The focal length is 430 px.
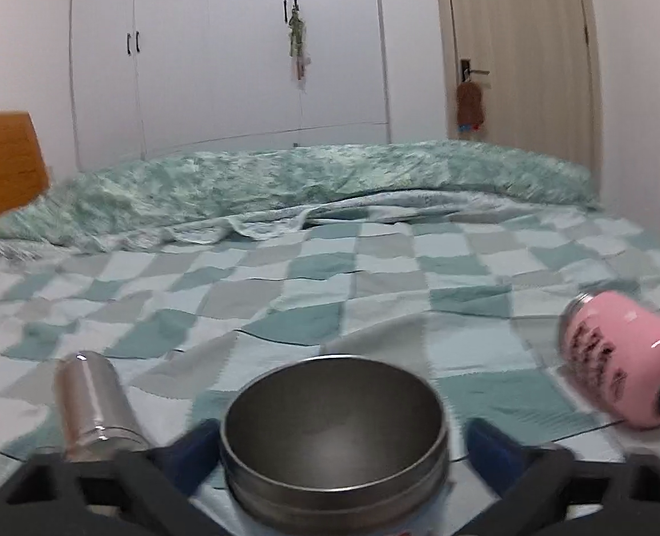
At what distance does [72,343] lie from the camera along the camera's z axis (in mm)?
469

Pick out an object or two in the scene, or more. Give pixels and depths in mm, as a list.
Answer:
- small steel cup (94,406): 239 mm

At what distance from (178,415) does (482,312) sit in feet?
1.052

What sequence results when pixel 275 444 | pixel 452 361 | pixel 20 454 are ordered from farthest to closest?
pixel 452 361 → pixel 20 454 → pixel 275 444

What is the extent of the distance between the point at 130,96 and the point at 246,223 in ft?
5.375

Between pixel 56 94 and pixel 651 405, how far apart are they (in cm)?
258.8

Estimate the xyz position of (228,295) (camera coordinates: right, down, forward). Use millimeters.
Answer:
(-135, 34, 556)

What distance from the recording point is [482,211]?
87.6cm

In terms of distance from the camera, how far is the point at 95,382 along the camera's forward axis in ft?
0.895

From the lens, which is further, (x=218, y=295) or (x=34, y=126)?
(x=34, y=126)

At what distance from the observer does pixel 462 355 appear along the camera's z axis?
1.220 ft

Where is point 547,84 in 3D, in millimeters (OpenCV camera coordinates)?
(1134, -1011, 1919)

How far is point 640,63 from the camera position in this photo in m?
1.520

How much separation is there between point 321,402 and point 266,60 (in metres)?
2.112

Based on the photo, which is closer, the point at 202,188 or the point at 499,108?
the point at 202,188

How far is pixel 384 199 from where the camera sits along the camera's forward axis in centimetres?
91.4

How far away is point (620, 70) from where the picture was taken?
1.696 meters

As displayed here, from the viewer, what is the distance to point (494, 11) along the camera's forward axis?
181.7cm
